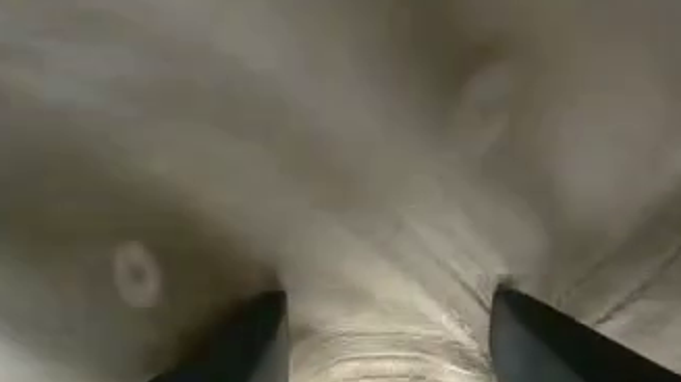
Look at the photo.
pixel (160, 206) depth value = 4.2 inches.
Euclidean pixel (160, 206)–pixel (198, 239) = 0.3 inches.
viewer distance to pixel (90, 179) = 4.1 inches.
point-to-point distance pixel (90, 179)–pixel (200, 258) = 0.8 inches.
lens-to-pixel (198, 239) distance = 4.2 inches.
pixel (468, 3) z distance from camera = 3.6 inches.
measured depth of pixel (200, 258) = 4.2 inches.
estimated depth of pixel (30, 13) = 3.8 inches.
